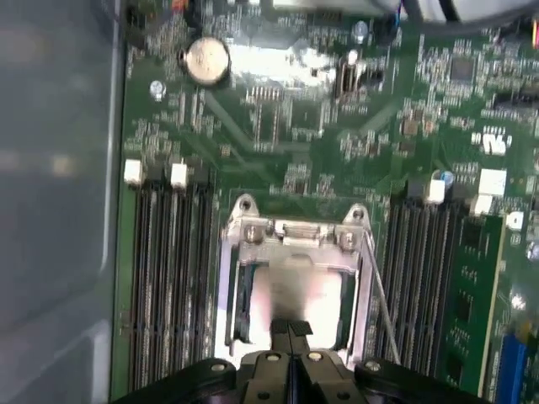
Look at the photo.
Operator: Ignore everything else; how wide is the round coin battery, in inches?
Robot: roughly 0.8 in
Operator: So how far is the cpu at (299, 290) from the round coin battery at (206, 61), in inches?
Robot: roughly 4.7 in
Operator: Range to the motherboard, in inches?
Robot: roughly 6.5 in
